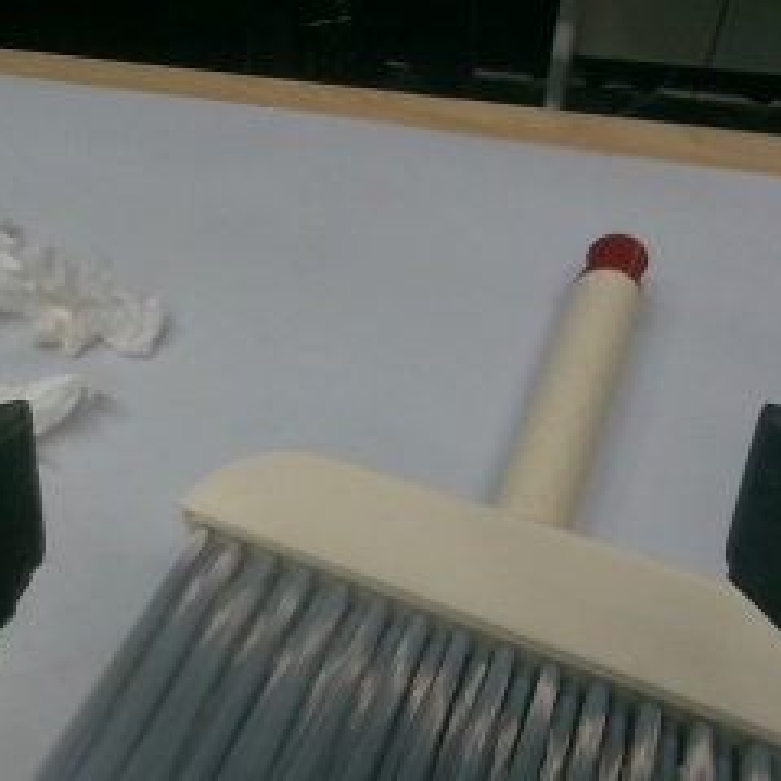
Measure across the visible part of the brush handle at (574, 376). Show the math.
True size ≈ 2.0 cm
Opposite edges: (549, 368), (610, 389)
Apparent size = √((610 − 549)² + (389 − 368)²) = 65 px
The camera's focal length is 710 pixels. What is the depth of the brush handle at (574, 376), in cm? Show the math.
Depth = focal length × true size ÷ apparent size = 710 × 2.0 ÷ 65 = 21.8 cm
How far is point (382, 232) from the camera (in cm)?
31.2
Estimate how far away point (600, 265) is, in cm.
25.1
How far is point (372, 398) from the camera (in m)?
0.23
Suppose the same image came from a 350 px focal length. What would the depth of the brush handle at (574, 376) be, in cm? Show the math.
Depth = focal length × true size ÷ apparent size = 350 × 2.0 ÷ 65 = 10.8 cm
